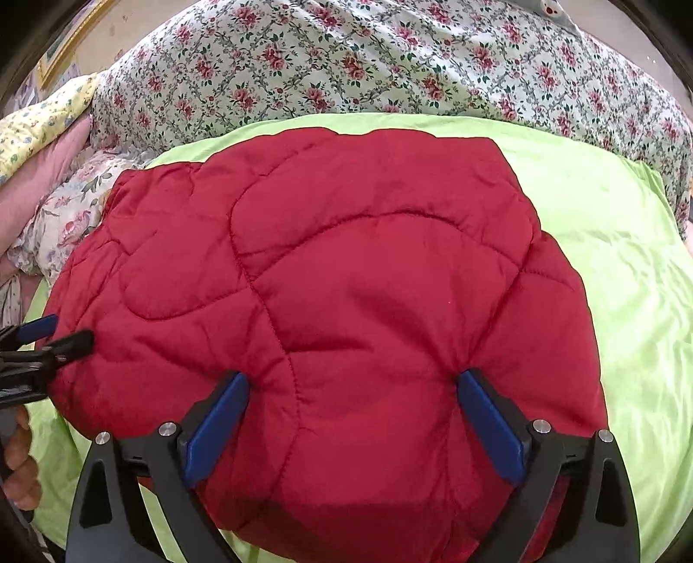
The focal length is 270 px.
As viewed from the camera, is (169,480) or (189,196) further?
(189,196)

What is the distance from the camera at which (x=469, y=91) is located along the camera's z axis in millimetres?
330

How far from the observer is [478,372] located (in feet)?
0.303

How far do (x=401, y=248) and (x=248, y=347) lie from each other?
7.6 centimetres

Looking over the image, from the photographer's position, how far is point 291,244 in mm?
118

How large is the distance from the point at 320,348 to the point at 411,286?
0.043 m

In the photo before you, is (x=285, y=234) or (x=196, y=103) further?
(x=196, y=103)

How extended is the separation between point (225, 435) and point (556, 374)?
0.130 m

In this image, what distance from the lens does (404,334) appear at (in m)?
0.098

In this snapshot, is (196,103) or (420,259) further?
(196,103)

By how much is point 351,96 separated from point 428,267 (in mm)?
449

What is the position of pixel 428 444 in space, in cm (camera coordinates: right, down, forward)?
(2.9, 5.7, 8.7)

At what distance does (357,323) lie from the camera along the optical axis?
9.7 centimetres

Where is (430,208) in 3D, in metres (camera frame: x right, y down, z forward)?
(0.041, -0.045, 0.129)

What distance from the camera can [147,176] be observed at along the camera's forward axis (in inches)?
8.44

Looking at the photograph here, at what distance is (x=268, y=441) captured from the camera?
8.9 cm

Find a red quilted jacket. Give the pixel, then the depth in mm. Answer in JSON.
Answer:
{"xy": [329, 277], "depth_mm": 107}

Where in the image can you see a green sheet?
[615,260]

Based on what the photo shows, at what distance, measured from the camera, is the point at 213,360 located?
9.8 cm
